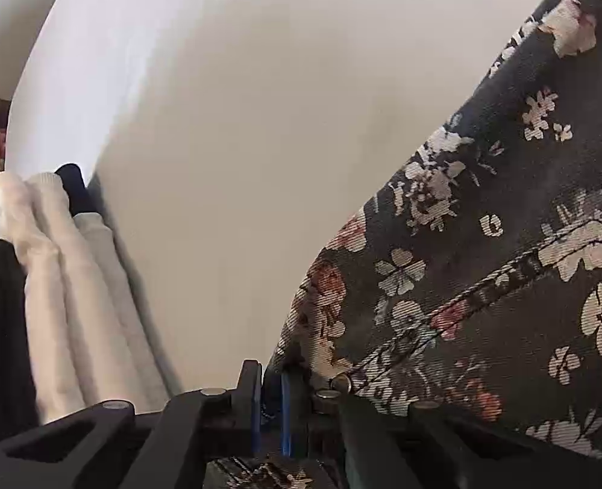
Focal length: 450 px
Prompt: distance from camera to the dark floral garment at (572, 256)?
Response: 10.6 centimeters

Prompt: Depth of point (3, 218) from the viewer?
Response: 25.6 centimeters

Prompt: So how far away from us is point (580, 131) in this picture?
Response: 11.1 centimeters

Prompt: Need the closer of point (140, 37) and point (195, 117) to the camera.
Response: point (195, 117)

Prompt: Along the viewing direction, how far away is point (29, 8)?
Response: 126.9 centimeters

